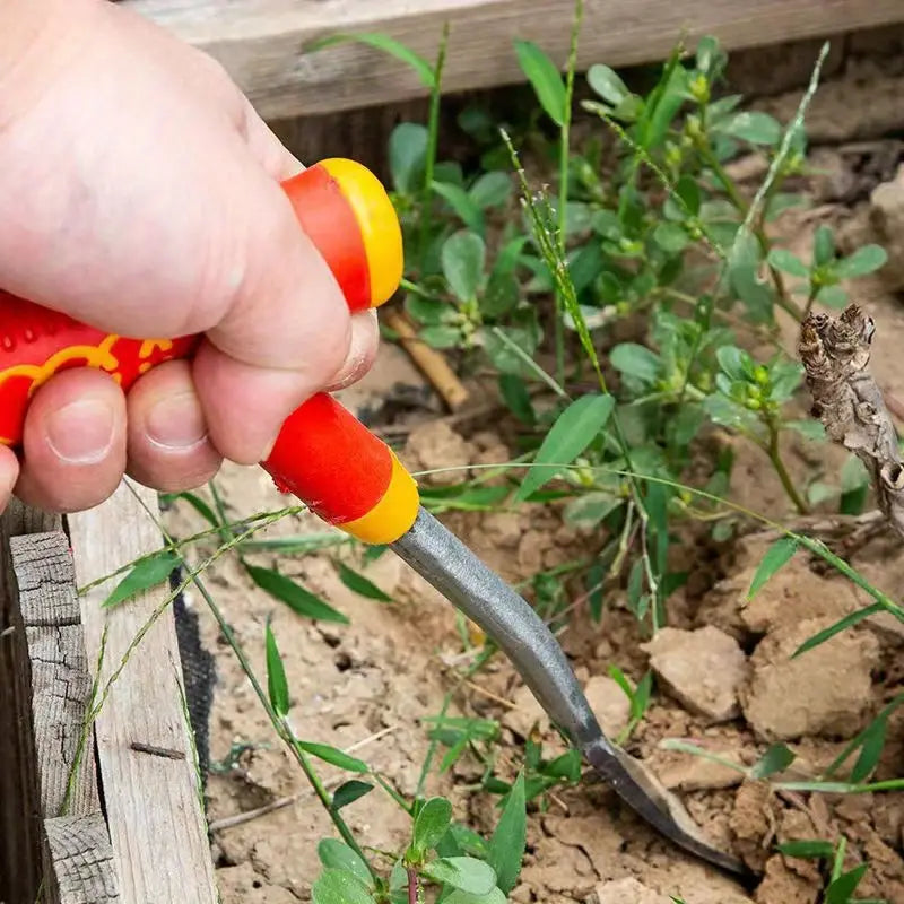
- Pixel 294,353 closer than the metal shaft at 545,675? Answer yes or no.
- Yes
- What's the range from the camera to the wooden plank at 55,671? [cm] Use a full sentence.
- The range from the camera to the wooden plank at 55,671 is 50.7 cm.
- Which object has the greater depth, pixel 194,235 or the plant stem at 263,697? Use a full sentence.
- From the camera's viewpoint, the farther of pixel 194,235 and the plant stem at 263,697 is the plant stem at 263,697.
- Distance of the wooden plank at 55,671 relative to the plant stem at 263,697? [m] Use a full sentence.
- A string stretched from the plant stem at 263,697 to the wooden plank at 55,671 would measure 0.051 m.
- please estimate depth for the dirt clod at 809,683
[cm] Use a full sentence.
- Along the camera's viewing axis, the dirt clod at 809,683 is 58.5 cm out.
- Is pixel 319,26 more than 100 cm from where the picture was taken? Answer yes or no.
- No
